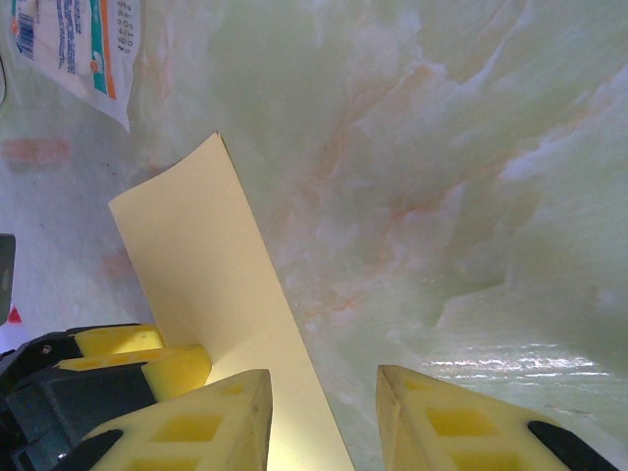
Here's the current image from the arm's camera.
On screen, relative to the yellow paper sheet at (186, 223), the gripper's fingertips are lower.
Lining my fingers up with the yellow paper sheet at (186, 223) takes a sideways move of 6.8 cm to the left.
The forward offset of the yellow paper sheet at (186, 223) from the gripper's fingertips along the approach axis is 10.9 cm.
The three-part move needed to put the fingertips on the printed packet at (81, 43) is 12.6 cm to the left, 8.1 cm up and 15.5 cm forward.
